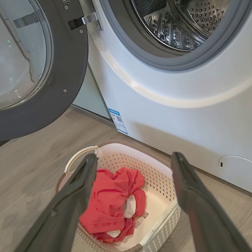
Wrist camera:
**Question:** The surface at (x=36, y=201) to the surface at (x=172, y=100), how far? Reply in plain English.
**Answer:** Estimated: 545 millimetres.

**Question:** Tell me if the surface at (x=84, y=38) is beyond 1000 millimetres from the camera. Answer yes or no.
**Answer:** No

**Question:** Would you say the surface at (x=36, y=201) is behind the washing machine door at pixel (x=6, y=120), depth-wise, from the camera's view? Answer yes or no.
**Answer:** Yes

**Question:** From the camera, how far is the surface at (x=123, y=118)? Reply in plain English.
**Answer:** The depth is 652 millimetres.

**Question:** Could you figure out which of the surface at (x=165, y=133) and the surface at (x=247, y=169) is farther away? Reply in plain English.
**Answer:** My answer is the surface at (x=165, y=133).

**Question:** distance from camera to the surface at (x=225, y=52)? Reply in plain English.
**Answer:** 293 millimetres or so.

